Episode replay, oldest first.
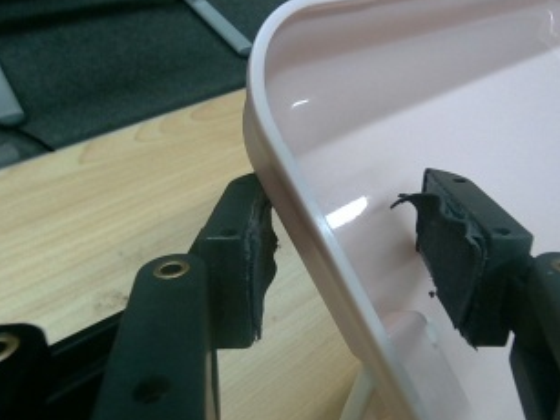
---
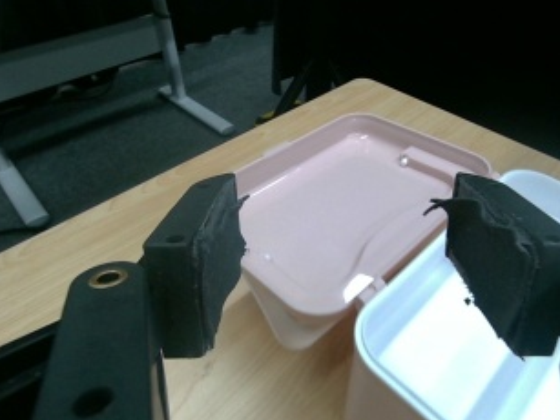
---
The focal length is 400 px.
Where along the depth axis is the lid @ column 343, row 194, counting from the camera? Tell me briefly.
Maybe 34.0 cm.

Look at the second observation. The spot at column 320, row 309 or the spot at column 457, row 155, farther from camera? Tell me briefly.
Looks like the spot at column 457, row 155.

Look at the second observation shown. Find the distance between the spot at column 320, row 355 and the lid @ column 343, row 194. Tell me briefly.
13.6 cm or so.

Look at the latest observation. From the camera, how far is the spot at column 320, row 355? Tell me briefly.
Its depth is about 32.3 cm.

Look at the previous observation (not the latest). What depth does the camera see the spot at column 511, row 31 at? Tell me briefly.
Somewhere near 18.0 cm.

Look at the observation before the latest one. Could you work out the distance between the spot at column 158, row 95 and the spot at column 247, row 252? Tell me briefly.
I get 134.6 cm.

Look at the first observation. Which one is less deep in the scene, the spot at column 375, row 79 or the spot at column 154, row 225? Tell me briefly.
The spot at column 375, row 79 is closer to the camera.

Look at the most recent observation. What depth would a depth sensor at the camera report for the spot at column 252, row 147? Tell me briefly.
54.7 cm, roughly.

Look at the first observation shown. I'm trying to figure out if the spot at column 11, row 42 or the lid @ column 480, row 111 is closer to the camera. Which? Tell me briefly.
Closer: the lid @ column 480, row 111

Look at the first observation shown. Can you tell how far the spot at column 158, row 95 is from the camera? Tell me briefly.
About 131.7 cm.

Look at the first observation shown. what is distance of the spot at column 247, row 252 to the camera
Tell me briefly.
Roughly 8.1 cm from the viewpoint.

